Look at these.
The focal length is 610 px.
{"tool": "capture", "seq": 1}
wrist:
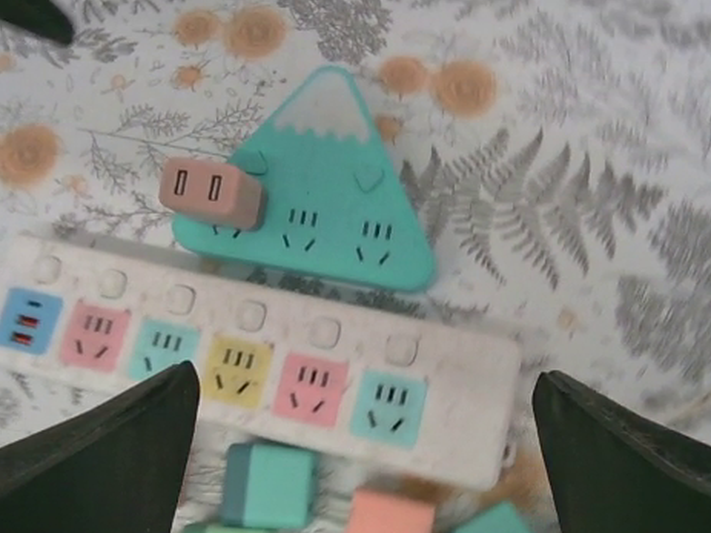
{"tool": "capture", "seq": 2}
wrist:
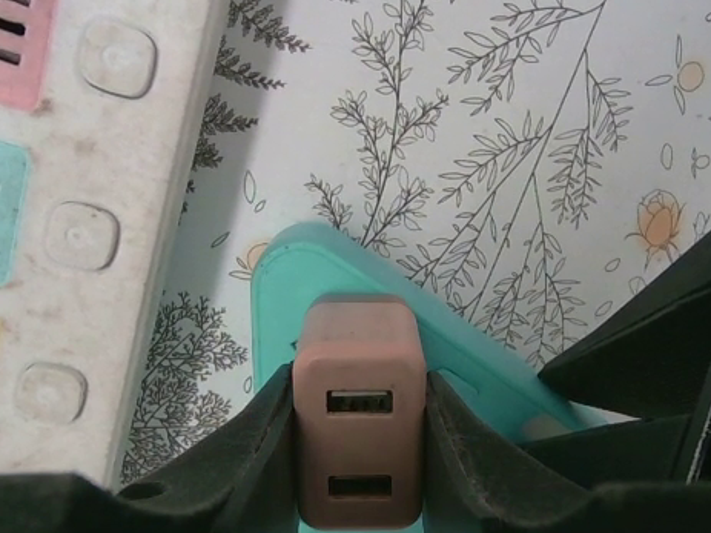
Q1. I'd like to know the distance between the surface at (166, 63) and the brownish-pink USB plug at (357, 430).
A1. Approx. 3.7 inches.

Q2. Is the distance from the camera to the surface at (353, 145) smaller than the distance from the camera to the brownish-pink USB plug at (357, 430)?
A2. No.

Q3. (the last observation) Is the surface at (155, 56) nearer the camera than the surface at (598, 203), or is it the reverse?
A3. The surface at (155, 56).

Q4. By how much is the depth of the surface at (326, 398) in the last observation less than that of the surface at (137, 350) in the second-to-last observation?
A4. 8.4 inches.

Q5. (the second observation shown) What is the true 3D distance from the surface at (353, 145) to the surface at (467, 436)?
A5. Approx. 4.3 inches.

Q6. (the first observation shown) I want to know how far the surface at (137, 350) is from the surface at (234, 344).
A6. Approx. 2.1 inches.

